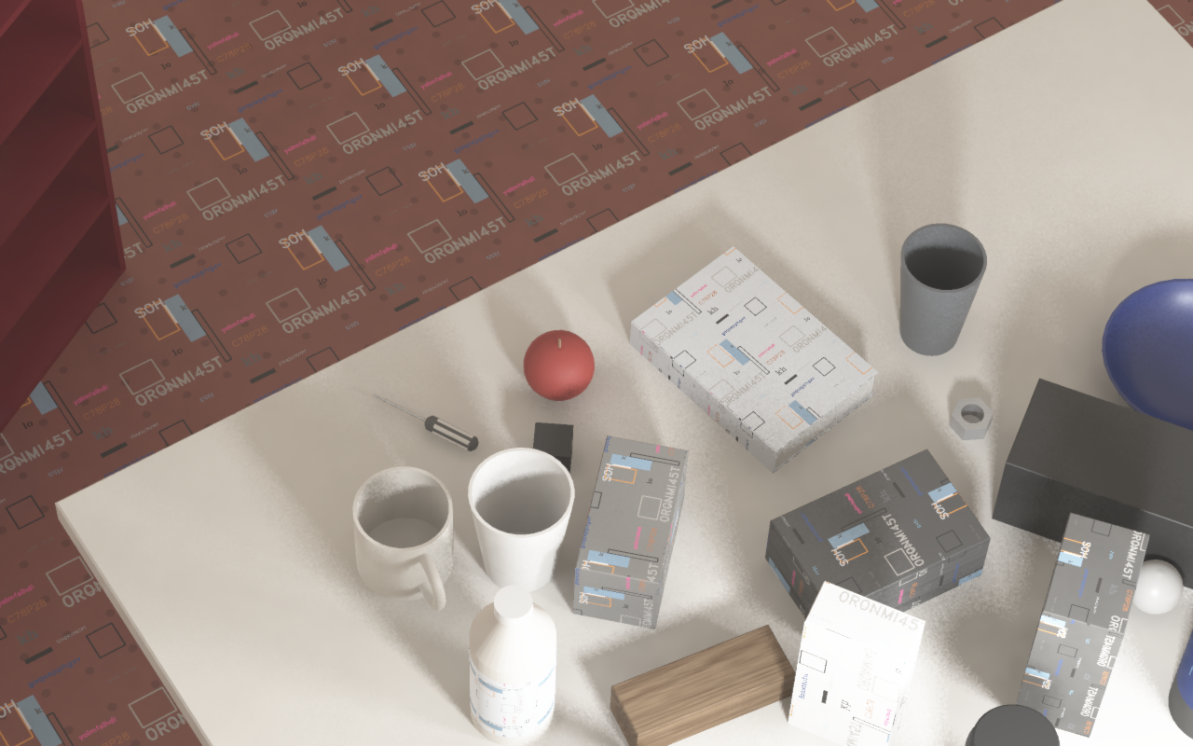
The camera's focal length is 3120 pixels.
If I'm looking through this camera, how far away is the box at x=630, y=532?
a. 8.4 ft
b. 4.5 ft
Answer:
a
Compute the depth of the mug at x=404, y=534 in camera coordinates.
a. 5.2 ft
b. 8.7 ft
Answer:
b
Judge whether point x=469, y=116 lies more than 20 ft away from the camera.
a. No
b. Yes
Answer:
a
Tell me how far into the scene point x=1003, y=208 sits, measured from the camera.
a. 3.8 ft
b. 6.0 ft
c. 14.8 ft
d. 9.4 ft
Answer:
d
Please identify which of point x=867, y=735 and point x=678, y=187 is nearest the camera.
a. point x=678, y=187
b. point x=867, y=735
Answer:
b
Please identify which of point x=294, y=288 and point x=961, y=303 is nearest the camera.
a. point x=961, y=303
b. point x=294, y=288
Answer:
a
Determine the distance from the box at x=630, y=532 to the mug at x=404, y=534.
a. 0.7 ft
b. 0.2 ft
c. 1.3 ft
d. 0.4 ft
Answer:
a
